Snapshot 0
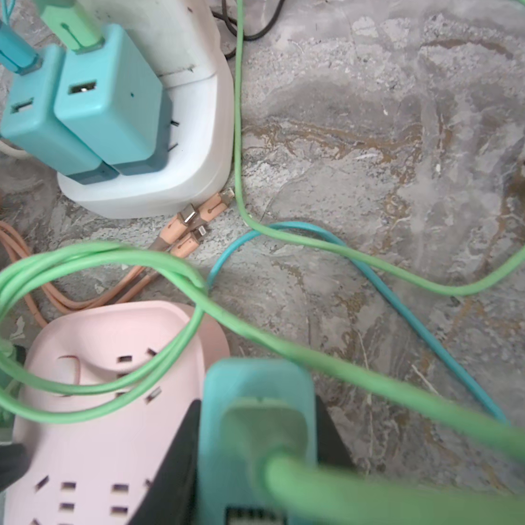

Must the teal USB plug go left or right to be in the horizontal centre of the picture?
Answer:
right
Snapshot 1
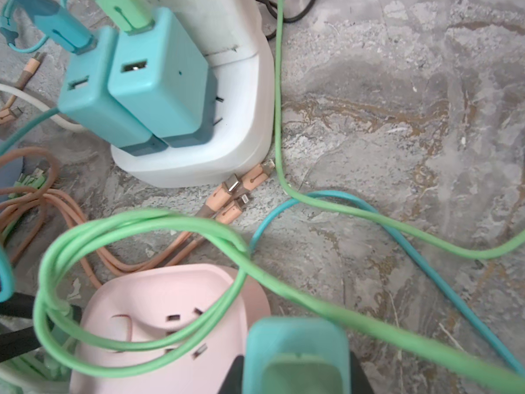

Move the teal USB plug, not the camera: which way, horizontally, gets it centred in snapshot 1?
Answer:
right
